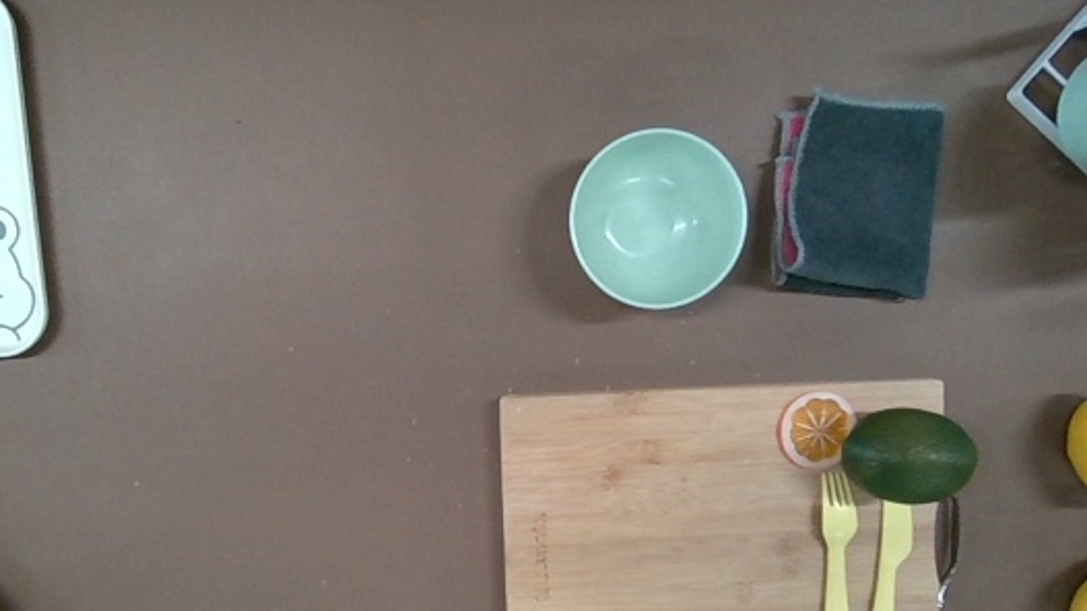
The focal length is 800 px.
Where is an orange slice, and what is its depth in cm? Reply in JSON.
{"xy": [819, 415], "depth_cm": 58.2}
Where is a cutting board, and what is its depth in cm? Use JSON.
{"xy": [659, 508], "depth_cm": 59.3}
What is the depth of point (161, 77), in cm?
57.7
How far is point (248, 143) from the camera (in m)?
0.581
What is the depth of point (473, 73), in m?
0.576
